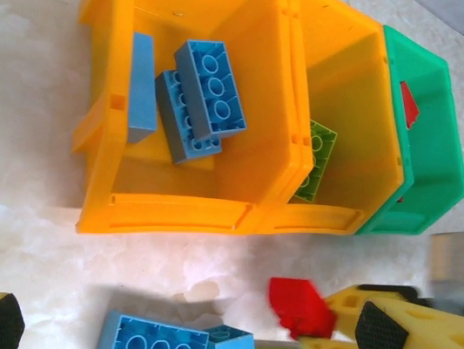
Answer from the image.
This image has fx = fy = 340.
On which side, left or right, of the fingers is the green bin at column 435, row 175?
Pretty sure it's right.

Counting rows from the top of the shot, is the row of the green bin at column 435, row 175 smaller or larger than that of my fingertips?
The row number is smaller for the green bin at column 435, row 175.

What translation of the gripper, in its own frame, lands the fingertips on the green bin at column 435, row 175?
You'd move 10.1 inches to the right, 2.8 inches down and 9.9 inches forward.

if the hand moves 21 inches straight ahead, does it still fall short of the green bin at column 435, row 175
no

